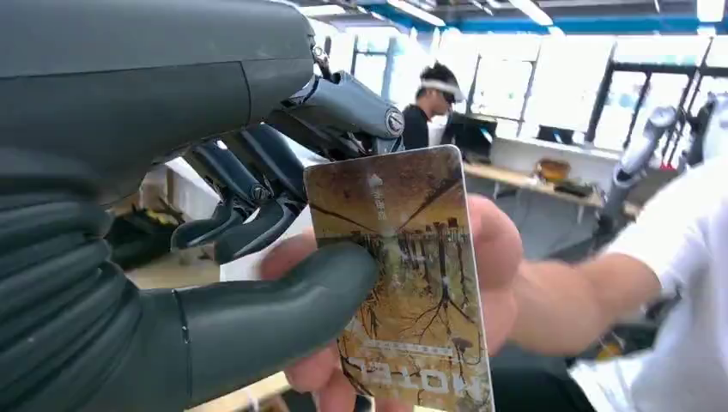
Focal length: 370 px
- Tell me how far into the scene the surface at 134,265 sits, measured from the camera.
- Approximately 0.71 meters
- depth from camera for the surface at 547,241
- Approximately 2.58 meters
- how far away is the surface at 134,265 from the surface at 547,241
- Approximately 2.55 meters
